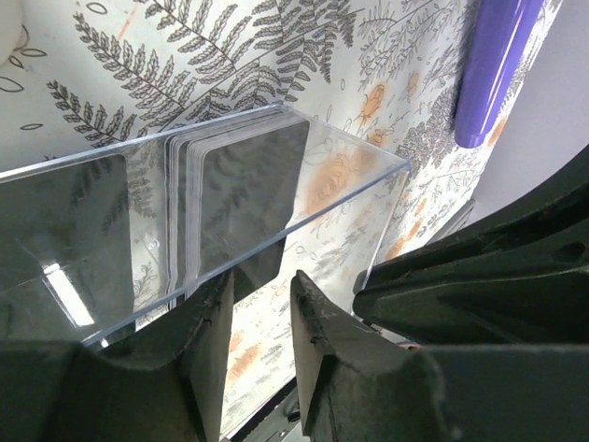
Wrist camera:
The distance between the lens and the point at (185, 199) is 13 cm.
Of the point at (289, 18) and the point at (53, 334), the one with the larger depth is the point at (289, 18).
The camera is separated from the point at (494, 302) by 15 cm.
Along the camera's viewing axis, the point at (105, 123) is 11 cm out.
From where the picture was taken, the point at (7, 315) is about 11 cm away.
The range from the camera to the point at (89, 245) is 12 cm.
